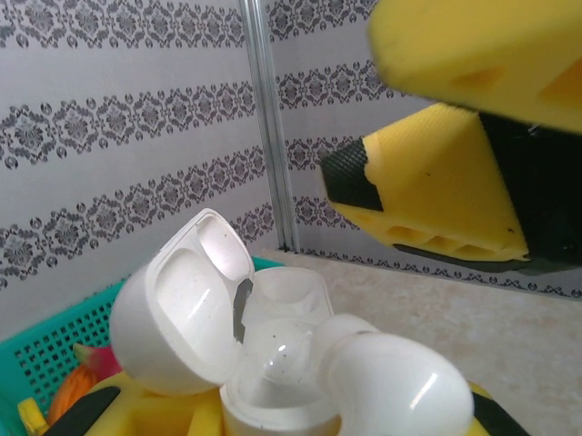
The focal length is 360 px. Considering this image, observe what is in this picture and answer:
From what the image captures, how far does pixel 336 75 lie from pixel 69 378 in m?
0.636

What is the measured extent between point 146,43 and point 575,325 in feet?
2.409

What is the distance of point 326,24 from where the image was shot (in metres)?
0.653

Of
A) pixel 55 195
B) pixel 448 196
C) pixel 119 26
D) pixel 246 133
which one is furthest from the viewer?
pixel 246 133

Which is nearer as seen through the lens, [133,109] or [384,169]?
[384,169]

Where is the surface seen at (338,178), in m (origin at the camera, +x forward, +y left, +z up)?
(0.100, -0.015, 0.012)

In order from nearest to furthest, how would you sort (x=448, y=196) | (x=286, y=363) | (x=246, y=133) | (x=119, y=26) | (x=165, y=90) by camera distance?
(x=286, y=363) < (x=448, y=196) < (x=119, y=26) < (x=165, y=90) < (x=246, y=133)

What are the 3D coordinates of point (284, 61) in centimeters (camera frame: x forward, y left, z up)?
(72.7, 0.2, 32.6)

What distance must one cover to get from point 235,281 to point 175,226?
1.906 feet

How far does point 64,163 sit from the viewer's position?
475 mm

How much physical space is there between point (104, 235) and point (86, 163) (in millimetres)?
107

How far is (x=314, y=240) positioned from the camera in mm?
852

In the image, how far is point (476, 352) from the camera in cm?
44.6

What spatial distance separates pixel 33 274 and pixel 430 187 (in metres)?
0.516

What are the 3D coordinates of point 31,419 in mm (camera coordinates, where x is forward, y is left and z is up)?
(344, 246, -193)

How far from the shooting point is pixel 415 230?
0.345 ft

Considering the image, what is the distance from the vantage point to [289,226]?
86.3 centimetres

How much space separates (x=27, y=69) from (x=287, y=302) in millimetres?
515

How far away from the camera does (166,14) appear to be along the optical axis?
1.901 ft

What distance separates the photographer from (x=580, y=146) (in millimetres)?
111

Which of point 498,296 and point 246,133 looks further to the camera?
point 246,133

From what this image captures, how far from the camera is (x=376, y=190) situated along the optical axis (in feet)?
0.328

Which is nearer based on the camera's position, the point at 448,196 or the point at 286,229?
the point at 448,196
